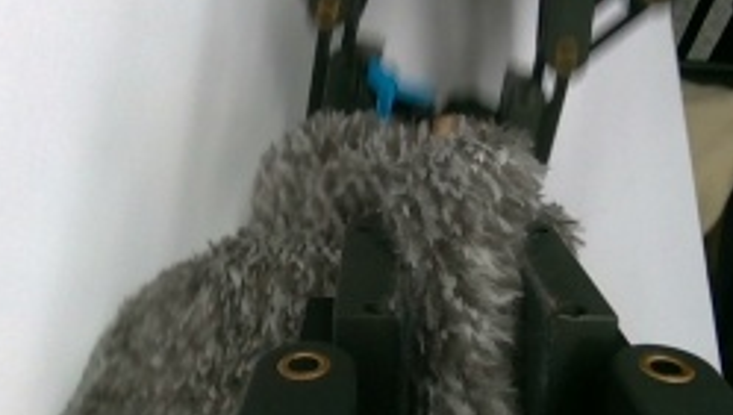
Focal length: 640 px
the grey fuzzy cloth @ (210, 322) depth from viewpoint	101 mm
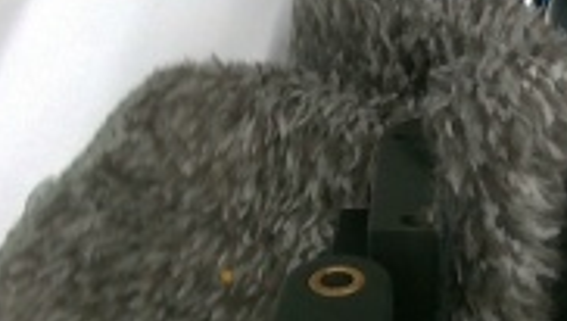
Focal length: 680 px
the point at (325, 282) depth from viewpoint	74 mm
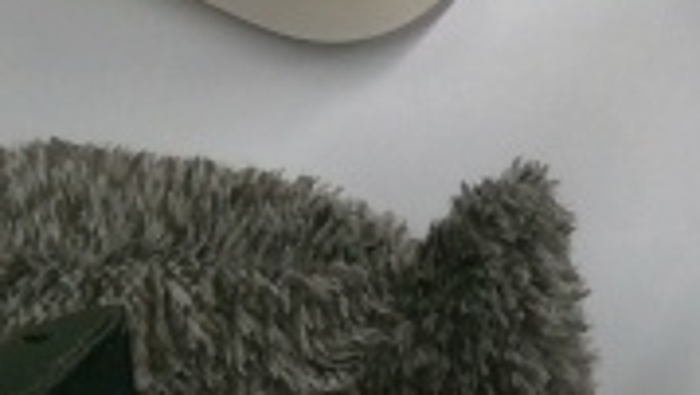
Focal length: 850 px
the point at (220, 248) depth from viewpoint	141 mm
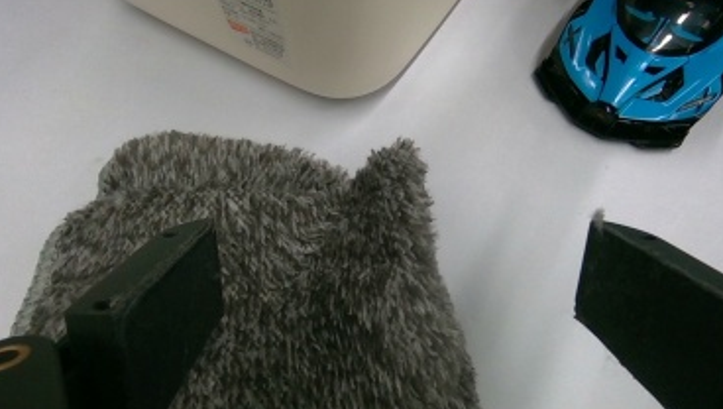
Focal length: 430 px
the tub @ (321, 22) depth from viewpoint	145 mm
